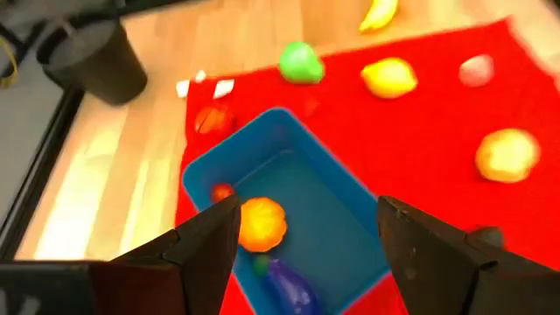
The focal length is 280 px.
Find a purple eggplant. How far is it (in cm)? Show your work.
Location: (292, 290)
Edges: (274, 294), (301, 277)
Apparent size = √((301 − 274)² + (294 − 277)²) = 32 px
Physical size ≈ 2.7 cm
Distance = focal length × physical size / apparent size = 280 × 2.7 / 32 = 23.6 cm
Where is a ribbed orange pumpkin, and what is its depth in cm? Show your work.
Location: (263, 214)
Edges: (262, 197), (262, 251)
Apparent size = 251 − 197 = 54 px
Physical size ≈ 5.0 cm
Distance = focal length × physical size / apparent size = 280 × 5.0 / 54 = 25.9 cm
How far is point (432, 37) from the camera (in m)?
0.378
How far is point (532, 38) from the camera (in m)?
0.348
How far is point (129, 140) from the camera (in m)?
0.401
